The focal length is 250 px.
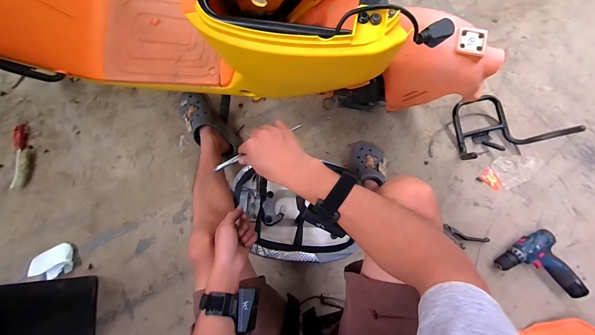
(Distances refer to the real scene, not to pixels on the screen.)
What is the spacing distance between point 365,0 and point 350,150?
0.54 m

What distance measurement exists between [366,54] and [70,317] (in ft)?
2.46

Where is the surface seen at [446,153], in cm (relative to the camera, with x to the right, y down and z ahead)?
(48.4, -4.5, 82.1)

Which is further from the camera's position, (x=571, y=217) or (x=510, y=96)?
(x=510, y=96)

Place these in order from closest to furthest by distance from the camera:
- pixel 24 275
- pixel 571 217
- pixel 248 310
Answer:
pixel 248 310 < pixel 24 275 < pixel 571 217

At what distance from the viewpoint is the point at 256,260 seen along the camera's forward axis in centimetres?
72.4

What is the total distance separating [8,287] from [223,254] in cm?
39.8

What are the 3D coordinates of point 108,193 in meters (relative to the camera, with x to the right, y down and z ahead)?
(-0.534, 0.072, 0.717)

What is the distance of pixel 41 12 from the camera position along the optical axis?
552 mm

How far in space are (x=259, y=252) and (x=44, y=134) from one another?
2.352ft

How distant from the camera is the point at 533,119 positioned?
33.27 inches

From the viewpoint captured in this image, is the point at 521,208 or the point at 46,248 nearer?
the point at 46,248

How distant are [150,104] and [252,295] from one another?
0.72m

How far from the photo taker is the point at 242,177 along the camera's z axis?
663 mm

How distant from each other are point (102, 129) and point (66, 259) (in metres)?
0.37

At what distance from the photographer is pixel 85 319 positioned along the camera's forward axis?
576 millimetres

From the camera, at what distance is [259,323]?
463mm

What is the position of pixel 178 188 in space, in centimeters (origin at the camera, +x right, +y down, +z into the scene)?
(-36.1, 6.5, 77.2)

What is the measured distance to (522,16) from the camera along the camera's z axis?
3.208 feet

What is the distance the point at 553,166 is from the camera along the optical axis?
81.2 centimetres

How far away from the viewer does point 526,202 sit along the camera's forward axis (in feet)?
2.56

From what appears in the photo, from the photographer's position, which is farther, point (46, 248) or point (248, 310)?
point (46, 248)

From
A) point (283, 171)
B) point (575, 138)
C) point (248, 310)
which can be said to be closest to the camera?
point (283, 171)
